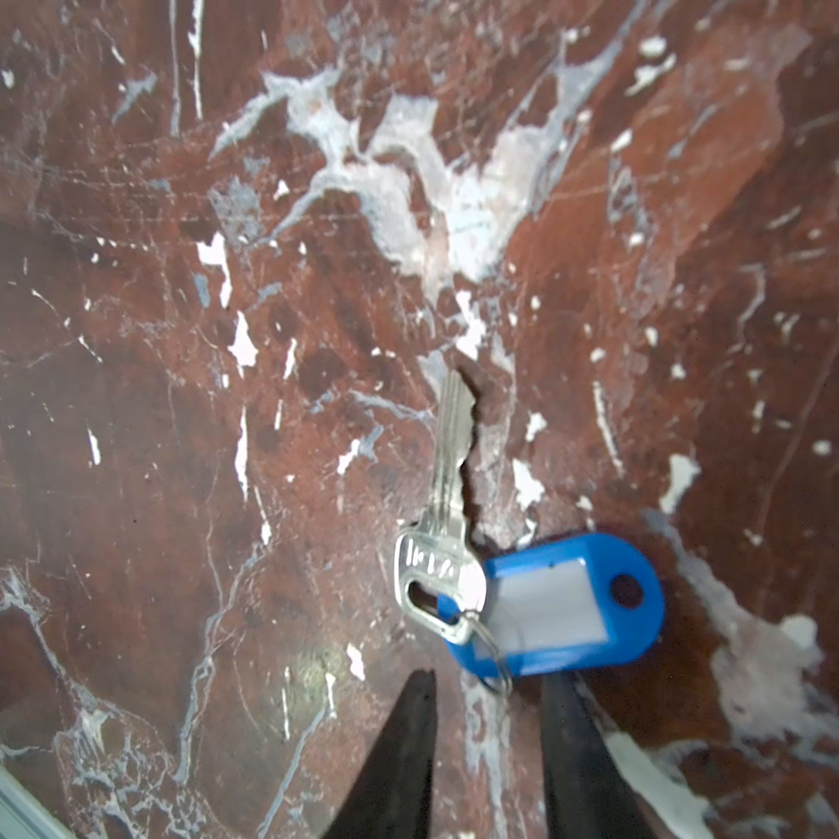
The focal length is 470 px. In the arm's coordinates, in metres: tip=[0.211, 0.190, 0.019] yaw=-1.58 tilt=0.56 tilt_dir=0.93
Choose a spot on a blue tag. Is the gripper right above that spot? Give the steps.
Blue tag: at (561, 603)
Spot straight below the gripper: (484, 682)
Error right in the picture ≈ 0.016 m
Error up in the picture ≈ 0.020 m
Picture right, in the arm's axes = (cos(yaw), sin(yaw)) = (cos(-1.58), sin(-1.58)) = (-0.009, -1.000)
Picture up, in the arm's axes = (-sin(yaw), cos(yaw)) = (1.000, -0.009)
Move = error right × picture right + error up × picture up = 0.016 × (-0.009, -1.000) + 0.020 × (1.000, -0.009) = (0.020, -0.016) m
New position = tip + move = (0.211, 0.190) + (0.020, -0.016) = (0.231, 0.174) m
Distance to move = √(0.020² + (-0.016)²) = 0.026 m
Lined up (within 0.02 m)? 0.026 ≥ 0.02, so no
